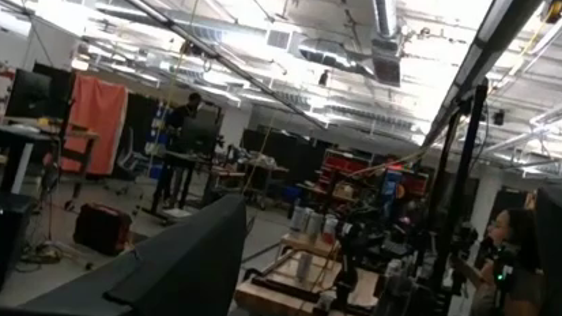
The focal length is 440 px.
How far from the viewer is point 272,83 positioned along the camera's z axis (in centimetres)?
577.9

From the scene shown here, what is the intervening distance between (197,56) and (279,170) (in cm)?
180.2

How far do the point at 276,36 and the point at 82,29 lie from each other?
232.8cm

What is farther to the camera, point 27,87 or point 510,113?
point 510,113

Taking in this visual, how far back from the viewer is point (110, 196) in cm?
577.8

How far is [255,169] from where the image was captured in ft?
19.111

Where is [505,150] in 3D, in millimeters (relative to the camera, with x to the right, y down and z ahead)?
(2855, -92, 5307)

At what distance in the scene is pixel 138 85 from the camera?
594.0 centimetres

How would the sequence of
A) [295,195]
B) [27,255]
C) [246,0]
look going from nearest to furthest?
1. [27,255]
2. [246,0]
3. [295,195]

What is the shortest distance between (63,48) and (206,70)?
1645 millimetres

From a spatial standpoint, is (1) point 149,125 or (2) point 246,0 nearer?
(2) point 246,0

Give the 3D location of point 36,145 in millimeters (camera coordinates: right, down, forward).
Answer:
(-2133, -121, 4124)

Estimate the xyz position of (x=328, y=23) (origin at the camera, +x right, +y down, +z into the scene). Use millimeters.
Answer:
(544, -1522, 4909)

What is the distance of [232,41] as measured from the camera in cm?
558.7

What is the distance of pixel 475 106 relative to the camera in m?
1.657

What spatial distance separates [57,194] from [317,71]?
11.272ft

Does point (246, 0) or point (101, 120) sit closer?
point (246, 0)

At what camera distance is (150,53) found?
575.5 cm

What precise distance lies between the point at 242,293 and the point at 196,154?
18.921ft

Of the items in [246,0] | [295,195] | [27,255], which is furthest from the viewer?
[295,195]

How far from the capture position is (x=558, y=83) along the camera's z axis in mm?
4304

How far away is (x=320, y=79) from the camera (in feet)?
18.637

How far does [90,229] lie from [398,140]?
142.68 inches
